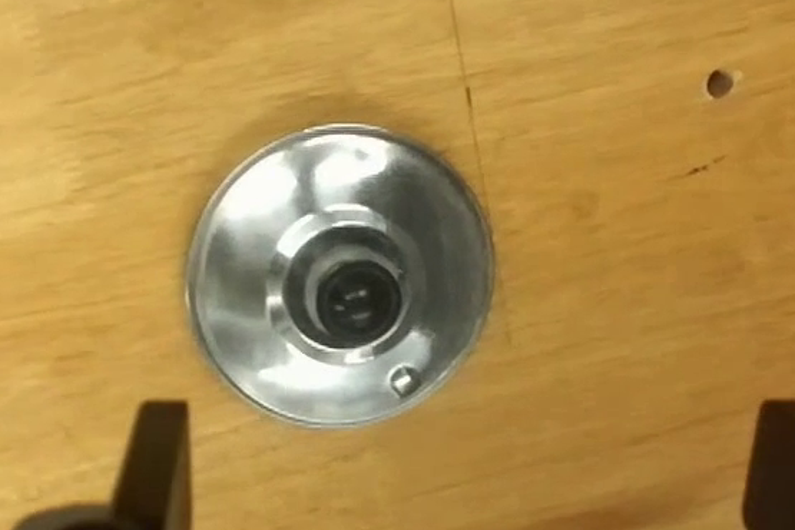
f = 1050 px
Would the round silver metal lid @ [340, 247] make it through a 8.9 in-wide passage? yes
